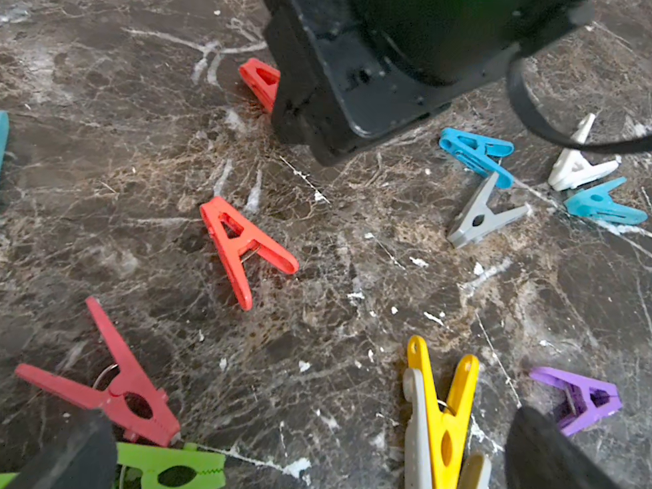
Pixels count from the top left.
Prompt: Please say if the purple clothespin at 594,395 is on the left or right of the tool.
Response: right

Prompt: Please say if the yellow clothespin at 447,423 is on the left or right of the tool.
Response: right

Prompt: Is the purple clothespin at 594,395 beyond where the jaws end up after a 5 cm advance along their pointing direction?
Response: Yes

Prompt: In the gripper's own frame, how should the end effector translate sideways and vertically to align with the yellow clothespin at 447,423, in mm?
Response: 57 right, then 76 down

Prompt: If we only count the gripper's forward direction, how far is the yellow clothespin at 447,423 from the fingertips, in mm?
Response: 58

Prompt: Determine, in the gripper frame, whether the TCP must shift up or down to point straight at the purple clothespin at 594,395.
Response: down

